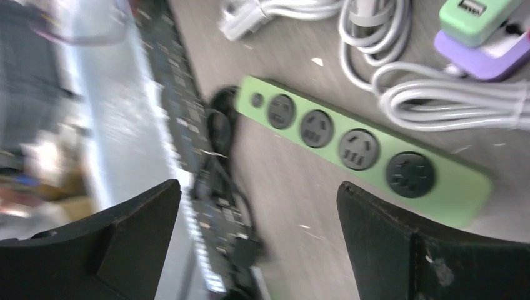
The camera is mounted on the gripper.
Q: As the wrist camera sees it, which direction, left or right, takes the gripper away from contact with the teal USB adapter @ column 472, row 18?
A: left
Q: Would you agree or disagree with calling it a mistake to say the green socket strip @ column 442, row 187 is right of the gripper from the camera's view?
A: disagree
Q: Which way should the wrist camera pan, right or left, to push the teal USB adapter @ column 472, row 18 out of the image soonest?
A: left
